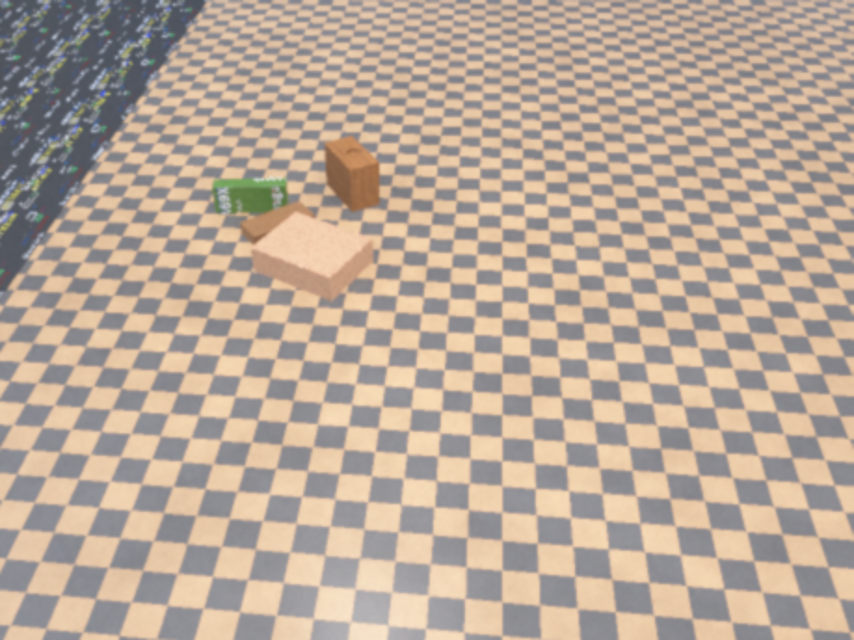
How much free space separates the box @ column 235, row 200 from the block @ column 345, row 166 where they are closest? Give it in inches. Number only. 2.0
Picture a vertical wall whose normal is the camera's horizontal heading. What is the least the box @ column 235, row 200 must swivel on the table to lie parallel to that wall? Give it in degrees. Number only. 4
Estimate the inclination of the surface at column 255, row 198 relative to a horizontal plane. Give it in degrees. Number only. 90
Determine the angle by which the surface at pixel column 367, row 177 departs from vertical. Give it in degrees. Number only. 0
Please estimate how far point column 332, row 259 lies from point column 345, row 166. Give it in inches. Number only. 5.1
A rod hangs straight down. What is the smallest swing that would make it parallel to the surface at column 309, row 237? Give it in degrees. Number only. 90
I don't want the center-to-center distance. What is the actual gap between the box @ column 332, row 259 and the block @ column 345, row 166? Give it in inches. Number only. 2.4
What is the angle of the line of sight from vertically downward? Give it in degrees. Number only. 50
